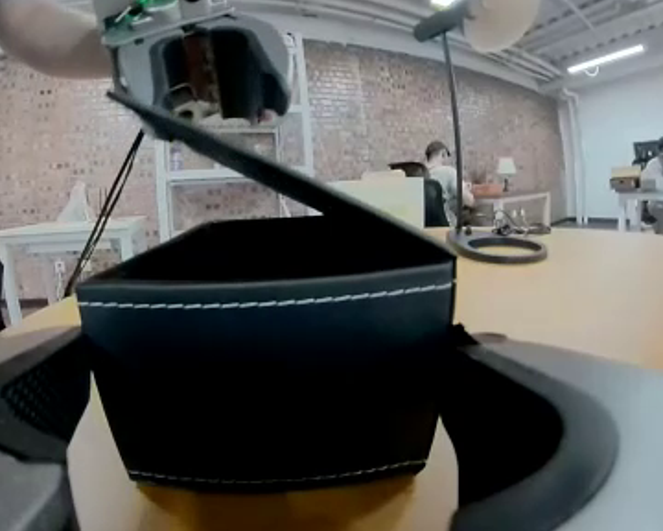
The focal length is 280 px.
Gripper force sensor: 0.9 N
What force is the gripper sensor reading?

The gripper force sensor reads 0.9 N.

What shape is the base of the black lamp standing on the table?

A round ring

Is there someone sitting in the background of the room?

Yes, there is.

Which one is more in the foreground, the spot at pixel x=4, y=161 or the black stitched leather box at x=269, y=378? Reply in plain English.

The black stitched leather box at x=269, y=378 is closer to the camera.

Tell me how far into the scene the spot at pixel x=395, y=83 sits, measured from the camera. Report lengths in feet. Reply in plain English.

The depth is 8.5 feet.

Check the photo: how much farther is the spot at pixel x=273, y=4 than the spot at pixel x=494, y=295 (feet)? Reply in plain English.

4.8 feet farther.

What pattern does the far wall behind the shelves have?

A brick pattern

how far is the spot at pixel x=494, y=295 from the black stitched leather box at x=269, y=378 in real life
Report lengths in feet. Reply in plain English.

Just about 0.7 feet.

